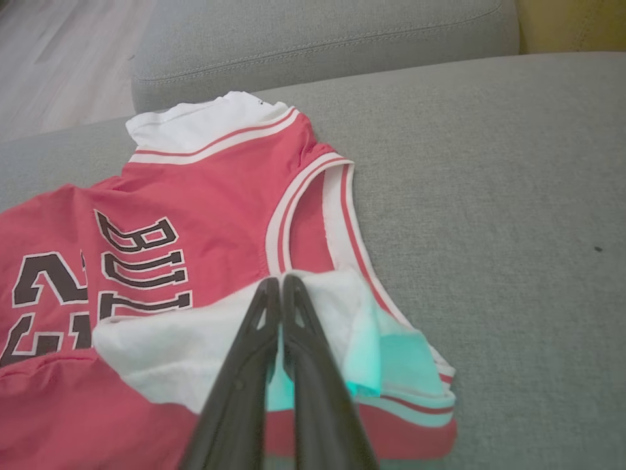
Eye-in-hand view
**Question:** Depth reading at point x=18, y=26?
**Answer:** 164.8 cm.

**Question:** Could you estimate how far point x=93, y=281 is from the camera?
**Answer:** 19.2 cm.

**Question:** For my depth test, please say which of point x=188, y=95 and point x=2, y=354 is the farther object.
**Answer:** Point x=188, y=95.

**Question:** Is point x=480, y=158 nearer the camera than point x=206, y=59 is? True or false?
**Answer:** True.

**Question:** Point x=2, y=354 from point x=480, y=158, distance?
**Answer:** 36.1 cm.

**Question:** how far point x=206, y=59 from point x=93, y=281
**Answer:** 37.5 cm.

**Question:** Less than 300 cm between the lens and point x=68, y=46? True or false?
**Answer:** True.

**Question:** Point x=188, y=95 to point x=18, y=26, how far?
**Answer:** 212.3 cm.

